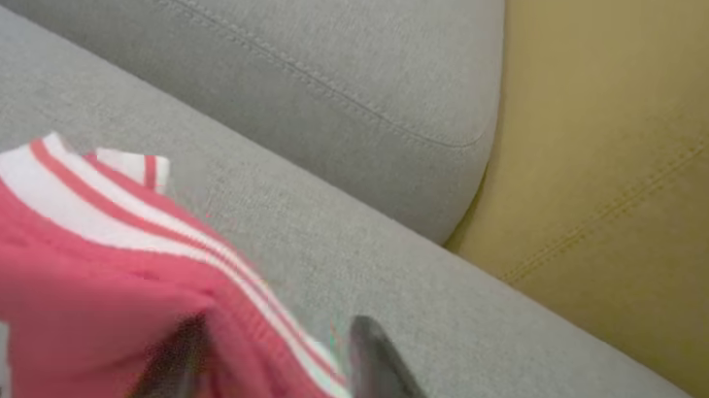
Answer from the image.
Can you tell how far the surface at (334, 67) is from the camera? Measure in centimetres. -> 38.2 cm
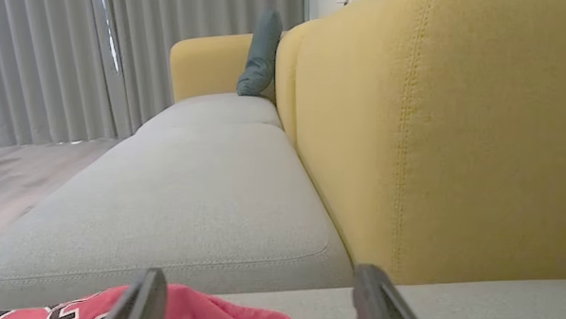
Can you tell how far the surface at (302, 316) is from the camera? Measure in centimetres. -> 37.4 cm
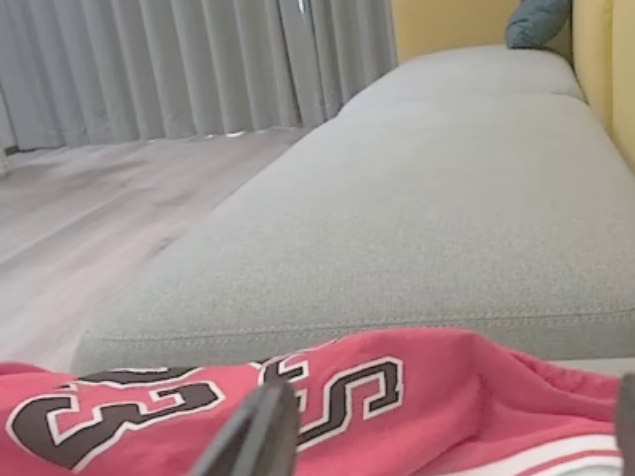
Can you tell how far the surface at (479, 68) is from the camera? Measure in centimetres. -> 209.8 cm
